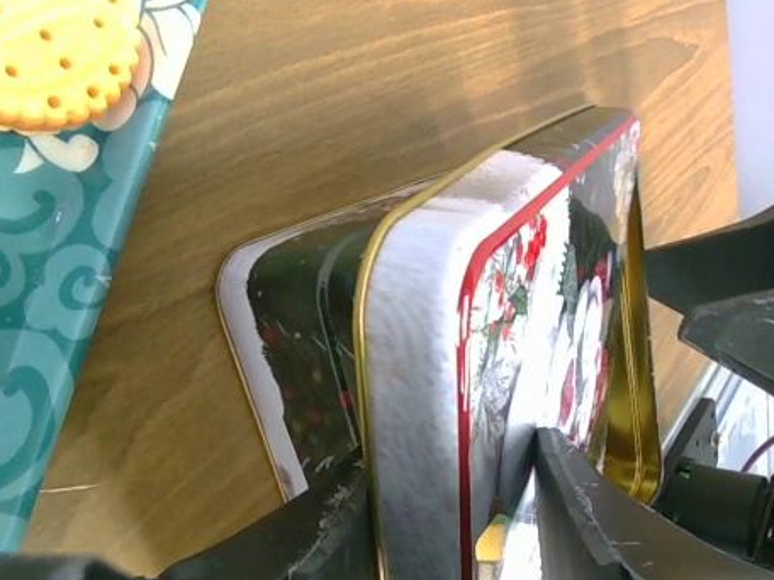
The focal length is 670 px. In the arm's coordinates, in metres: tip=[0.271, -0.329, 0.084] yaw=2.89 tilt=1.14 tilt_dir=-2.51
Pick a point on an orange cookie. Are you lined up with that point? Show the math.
Orange cookie: pixel (29, 34)
Going straight down, the gripper lands at: (327, 413)
Error right in the image ≈ -0.060 m
Error up in the image ≈ 0.082 m
Image right, in the arm's axes = (cos(yaw), sin(yaw)) = (cos(2.89), sin(2.89)) = (-0.969, 0.249)
Image up, in the arm's axes = (-sin(yaw), cos(yaw)) = (-0.249, -0.969)
Move = error right × image right + error up × image up = -0.060 × (-0.969, 0.249) + 0.082 × (-0.249, -0.969) = (0.038, -0.094) m
Target = tip + move = (0.271, -0.329) + (0.038, -0.094) = (0.309, -0.423) m
Distance to move = √(0.038² + (-0.094)²) = 0.101 m
Lined up (within 0.02 m)? 0.101 ≥ 0.02, so no
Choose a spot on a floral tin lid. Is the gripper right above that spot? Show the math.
Floral tin lid: pixel (26, 212)
Going straight down, the gripper lands at: (327, 413)
Error right in the image ≈ -0.058 m
Error up in the image ≈ 0.049 m
Image right, in the arm's axes = (cos(yaw), sin(yaw)) = (cos(2.89), sin(2.89)) = (-0.969, 0.249)
Image up, in the arm's axes = (-sin(yaw), cos(yaw)) = (-0.249, -0.969)
Move = error right × image right + error up × image up = -0.058 × (-0.969, 0.249) + 0.049 × (-0.249, -0.969) = (0.044, -0.062) m
Target = tip + move = (0.271, -0.329) + (0.044, -0.062) = (0.315, -0.391) m
Distance to move = √(0.044² + (-0.062)²) = 0.076 m
Lined up (within 0.02 m)? 0.076 ≥ 0.02, so no
